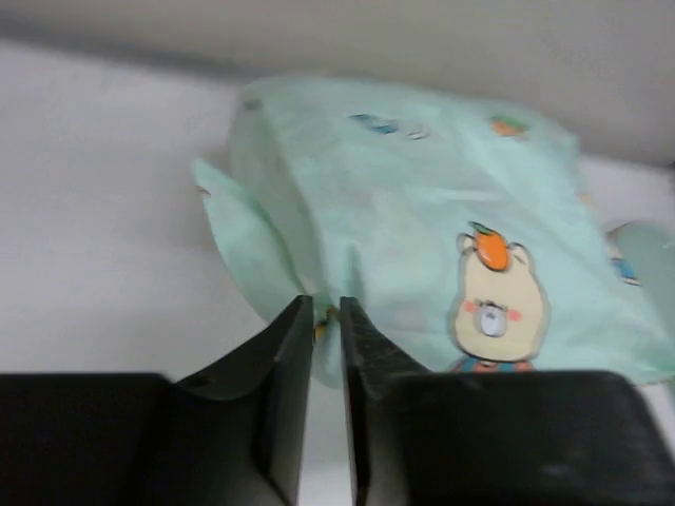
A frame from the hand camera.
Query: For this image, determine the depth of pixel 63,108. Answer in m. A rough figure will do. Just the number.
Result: 0.42
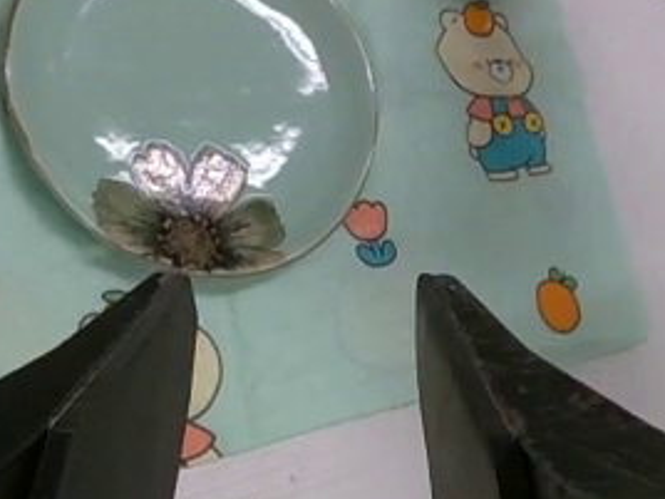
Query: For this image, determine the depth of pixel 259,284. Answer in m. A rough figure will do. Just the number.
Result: 0.49
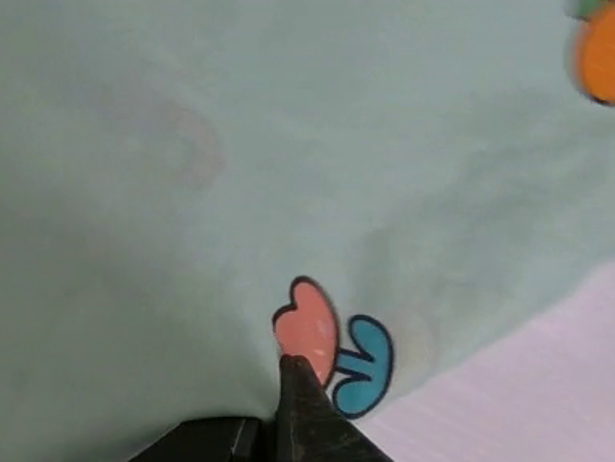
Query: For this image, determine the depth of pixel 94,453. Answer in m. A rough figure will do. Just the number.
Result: 0.19
